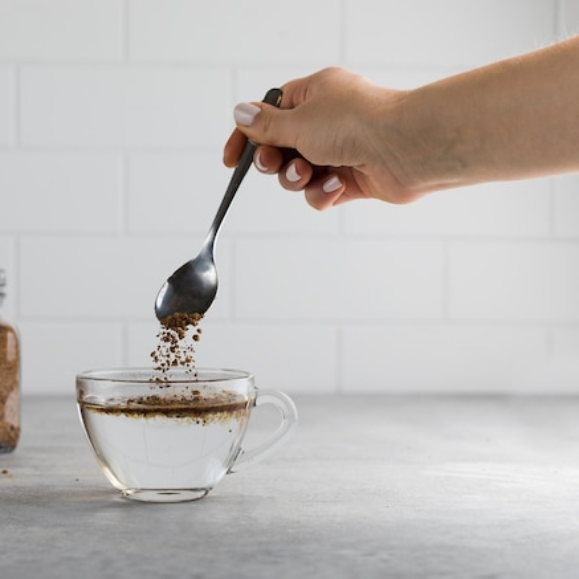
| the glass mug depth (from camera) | 89 centimeters. |
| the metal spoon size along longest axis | 15 centimeters. |
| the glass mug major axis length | 11 centimeters. |
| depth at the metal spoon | 100 centimeters. |
